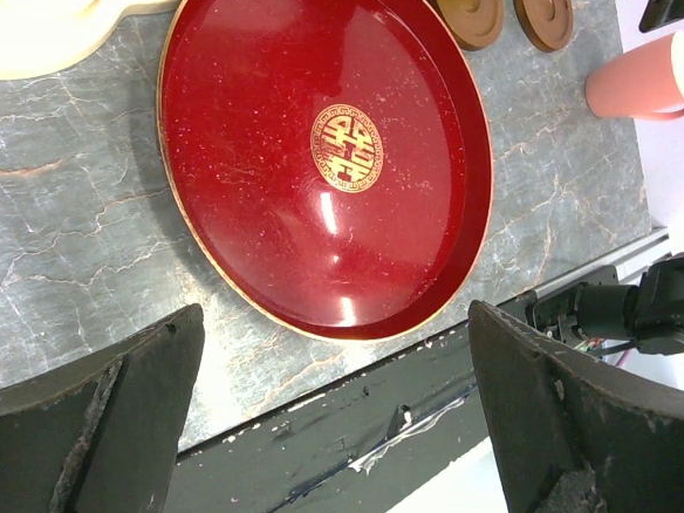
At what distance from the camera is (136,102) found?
0.913 ft

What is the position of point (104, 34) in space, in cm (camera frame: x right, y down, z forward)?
(-13.6, -12.7, 26.0)

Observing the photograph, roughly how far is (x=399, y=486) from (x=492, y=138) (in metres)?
0.348

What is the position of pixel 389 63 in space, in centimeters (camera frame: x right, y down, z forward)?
(4.1, -16.6, 39.6)

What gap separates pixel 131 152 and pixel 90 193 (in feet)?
0.114

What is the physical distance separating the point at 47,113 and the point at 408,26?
0.984ft

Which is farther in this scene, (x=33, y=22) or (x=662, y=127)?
(x=662, y=127)

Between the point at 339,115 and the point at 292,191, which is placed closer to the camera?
the point at 292,191

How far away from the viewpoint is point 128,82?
276 millimetres

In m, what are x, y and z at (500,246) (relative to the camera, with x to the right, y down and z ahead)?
(0.165, -0.010, 0.478)

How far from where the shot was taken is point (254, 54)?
322 mm

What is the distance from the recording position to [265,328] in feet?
1.050

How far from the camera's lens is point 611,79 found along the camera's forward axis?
56.9 centimetres

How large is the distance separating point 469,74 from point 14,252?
37.8 cm

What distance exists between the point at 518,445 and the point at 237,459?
238 mm

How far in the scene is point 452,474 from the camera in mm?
413

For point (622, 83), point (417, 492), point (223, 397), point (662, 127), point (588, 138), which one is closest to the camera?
point (223, 397)

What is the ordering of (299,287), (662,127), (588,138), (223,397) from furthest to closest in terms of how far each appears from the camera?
(662,127), (588,138), (299,287), (223,397)

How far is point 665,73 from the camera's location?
1.690ft

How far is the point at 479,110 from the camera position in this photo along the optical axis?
1.402 feet

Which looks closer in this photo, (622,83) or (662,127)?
(622,83)

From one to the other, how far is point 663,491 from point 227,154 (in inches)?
11.41

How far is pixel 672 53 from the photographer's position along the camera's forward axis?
51.0 centimetres
